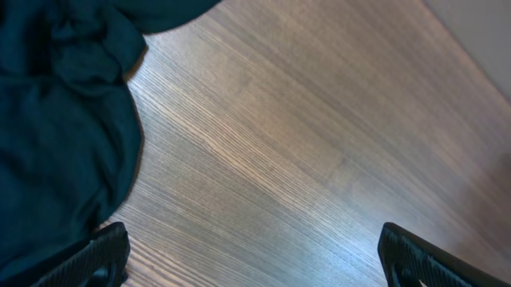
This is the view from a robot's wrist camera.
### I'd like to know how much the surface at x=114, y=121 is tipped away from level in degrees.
Around 7°.

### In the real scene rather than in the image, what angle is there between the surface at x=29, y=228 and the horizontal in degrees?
Around 16°.

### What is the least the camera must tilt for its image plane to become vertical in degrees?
Around 72°.

